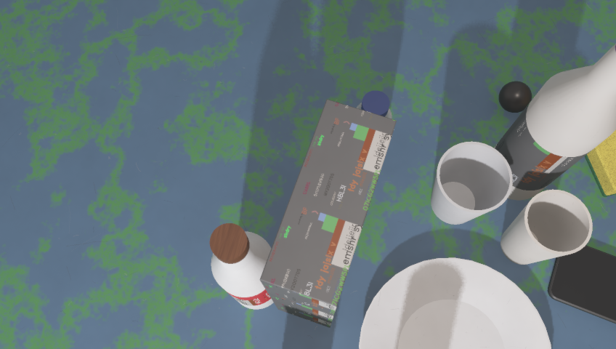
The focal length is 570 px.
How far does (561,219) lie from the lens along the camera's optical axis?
24.53 inches

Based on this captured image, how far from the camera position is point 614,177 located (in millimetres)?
678

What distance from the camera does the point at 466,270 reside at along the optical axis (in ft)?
2.159

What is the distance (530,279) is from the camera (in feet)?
2.204

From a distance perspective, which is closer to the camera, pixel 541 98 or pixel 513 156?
pixel 541 98

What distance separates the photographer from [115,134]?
0.739m

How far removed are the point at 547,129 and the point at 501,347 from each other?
0.260 metres

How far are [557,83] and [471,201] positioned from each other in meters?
0.211

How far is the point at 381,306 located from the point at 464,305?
0.323ft

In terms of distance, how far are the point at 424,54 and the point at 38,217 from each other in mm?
537

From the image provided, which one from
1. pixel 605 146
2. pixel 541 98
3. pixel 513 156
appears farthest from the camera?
pixel 605 146

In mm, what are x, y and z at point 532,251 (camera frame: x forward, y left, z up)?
(597, -233, -80)

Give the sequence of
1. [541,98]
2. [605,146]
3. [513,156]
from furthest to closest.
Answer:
[605,146] > [513,156] > [541,98]

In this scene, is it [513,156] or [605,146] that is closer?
[513,156]

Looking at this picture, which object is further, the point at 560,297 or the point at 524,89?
the point at 524,89

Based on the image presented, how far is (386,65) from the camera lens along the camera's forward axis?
2.513 feet

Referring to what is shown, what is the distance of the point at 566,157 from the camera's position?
0.562 metres

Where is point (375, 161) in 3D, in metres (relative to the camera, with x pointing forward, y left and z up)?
(0.478, -0.057, 0.011)

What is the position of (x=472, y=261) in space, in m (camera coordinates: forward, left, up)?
(0.657, -0.189, -0.099)

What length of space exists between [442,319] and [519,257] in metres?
0.111

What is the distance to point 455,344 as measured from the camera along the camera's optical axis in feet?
2.118

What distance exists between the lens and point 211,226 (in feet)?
2.289

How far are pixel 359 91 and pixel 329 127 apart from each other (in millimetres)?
279
